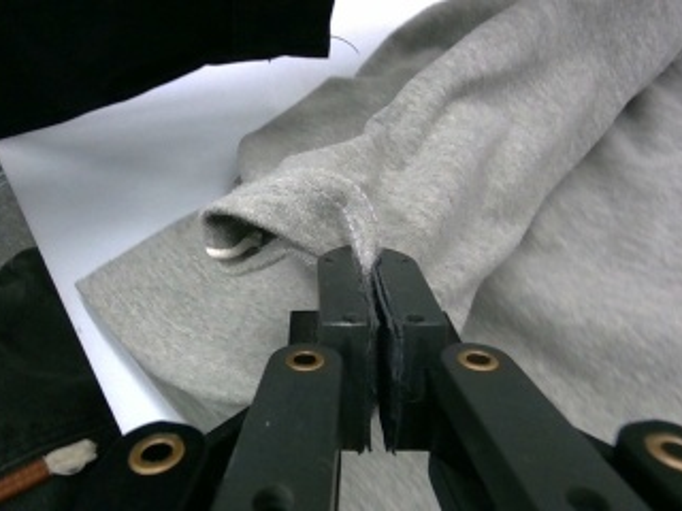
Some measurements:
**What's the distance from my viewpoint to the spot at pixel (x=589, y=30)?**
0.215 m

**What's the distance from my viewpoint to the spot at pixel (x=143, y=262)?**
0.218 m

**What's the distance from my viewpoint to the spot at pixel (x=676, y=186)?**
0.230 m

**What's the distance from my viewpoint to the spot at pixel (x=244, y=96)?**
0.286 m

**What's the distance from my viewpoint to the spot at pixel (x=401, y=167)?**
0.175 m

**What's the distance from my viewpoint to the spot at pixel (x=145, y=369)?**
0.187 m

